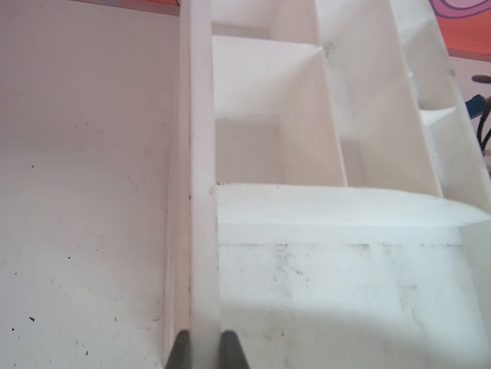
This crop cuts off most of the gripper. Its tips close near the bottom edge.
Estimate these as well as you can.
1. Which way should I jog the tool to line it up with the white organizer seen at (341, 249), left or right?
Right, judging by the image.
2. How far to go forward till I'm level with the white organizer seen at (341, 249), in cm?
Something like 6.9 cm.
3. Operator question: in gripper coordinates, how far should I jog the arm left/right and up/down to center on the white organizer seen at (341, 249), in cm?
It's 7.3 cm right and 2.1 cm down in the gripper's frame.
